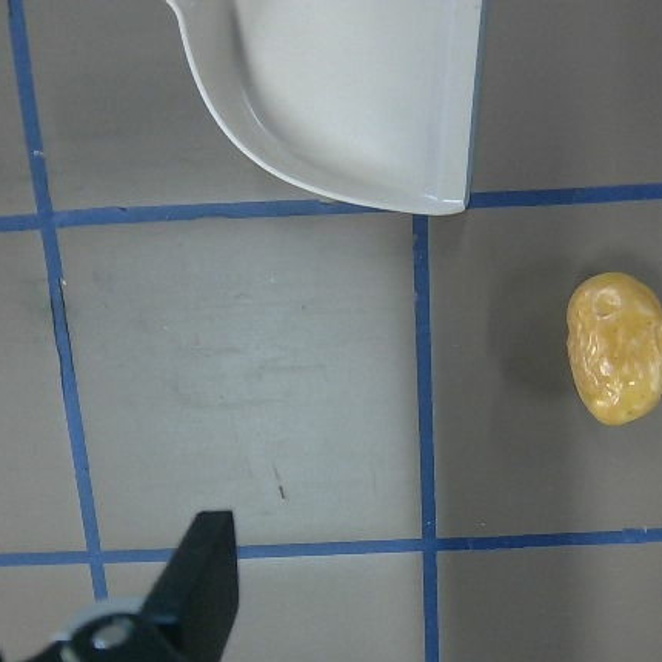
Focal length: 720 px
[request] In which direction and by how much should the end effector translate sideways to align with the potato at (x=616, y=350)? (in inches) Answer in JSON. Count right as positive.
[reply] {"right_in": 4.4}
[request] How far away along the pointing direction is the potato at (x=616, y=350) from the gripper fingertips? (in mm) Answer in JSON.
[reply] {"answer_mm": 279}
